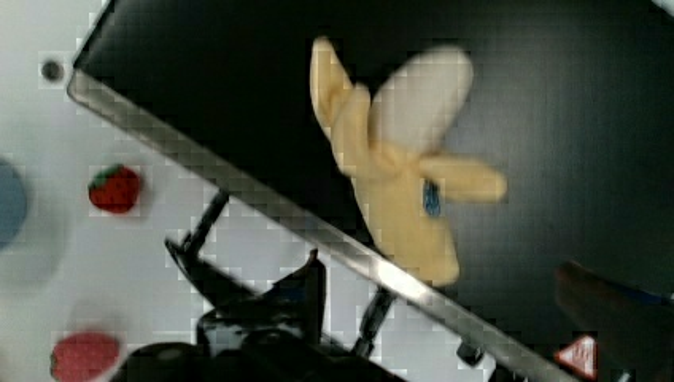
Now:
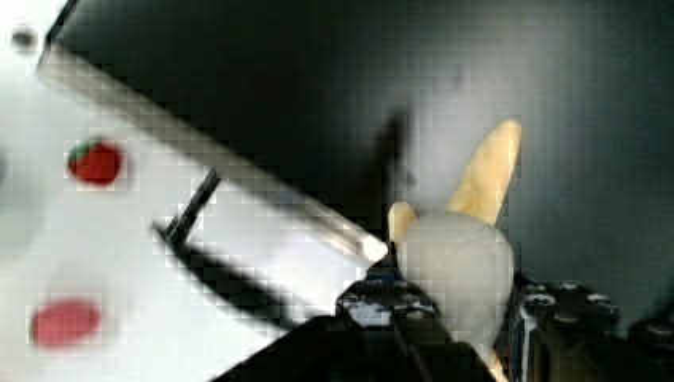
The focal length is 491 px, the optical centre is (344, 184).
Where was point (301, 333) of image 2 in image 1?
on the gripper
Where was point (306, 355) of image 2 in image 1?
on the gripper
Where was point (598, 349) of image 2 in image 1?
on the gripper
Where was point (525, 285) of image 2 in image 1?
on the gripper
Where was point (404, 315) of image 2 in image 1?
on the gripper
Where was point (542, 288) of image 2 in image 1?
on the gripper
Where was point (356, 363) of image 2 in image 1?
on the gripper
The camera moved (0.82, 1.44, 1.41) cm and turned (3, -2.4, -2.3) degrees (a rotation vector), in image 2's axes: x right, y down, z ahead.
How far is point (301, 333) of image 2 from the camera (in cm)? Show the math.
Match in image 1: it moves with the camera, so can't triangulate
Estimated depth ≈ 10.6 cm
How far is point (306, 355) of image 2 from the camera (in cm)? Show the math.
Match in image 1: it moves with the camera, so can't triangulate
Estimated depth ≈ 9.6 cm
